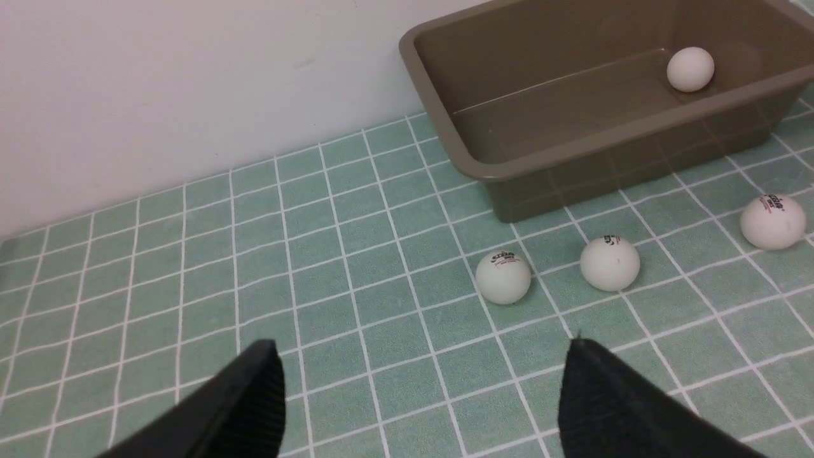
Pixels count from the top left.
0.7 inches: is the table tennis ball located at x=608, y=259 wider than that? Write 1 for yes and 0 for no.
1
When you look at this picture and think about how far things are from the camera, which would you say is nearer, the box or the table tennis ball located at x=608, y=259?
table tennis ball
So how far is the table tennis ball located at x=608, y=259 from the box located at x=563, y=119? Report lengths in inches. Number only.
8.0
